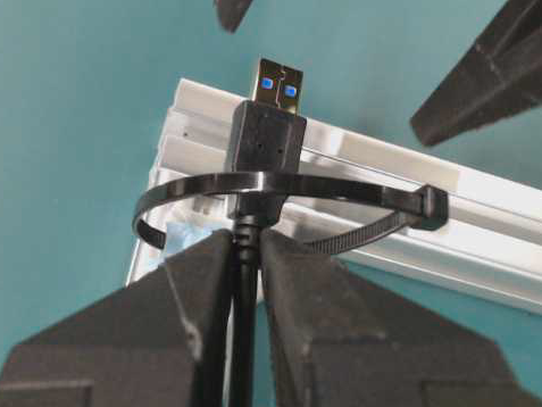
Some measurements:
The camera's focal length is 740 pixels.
Out of the spot at pixel (384, 188) and the spot at pixel (27, 138), closest to the camera is the spot at pixel (384, 188).
Of the two, the spot at pixel (369, 93) and the spot at pixel (106, 222), the one nearest the camera is the spot at pixel (106, 222).
Looking through the camera, the spot at pixel (23, 123) is about 8.5 inches away.
In the real scene, the spot at pixel (369, 93) and the spot at pixel (384, 188) are separated by 4.6 inches, point to point.
The distance between the lens and the spot at pixel (30, 141) is 8.4 inches.
Seen from the camera, the spot at pixel (189, 64) lies at a depth of 9.4 inches.
Going straight from the spot at pixel (23, 123) to the spot at pixel (189, 64) covers 2.2 inches.
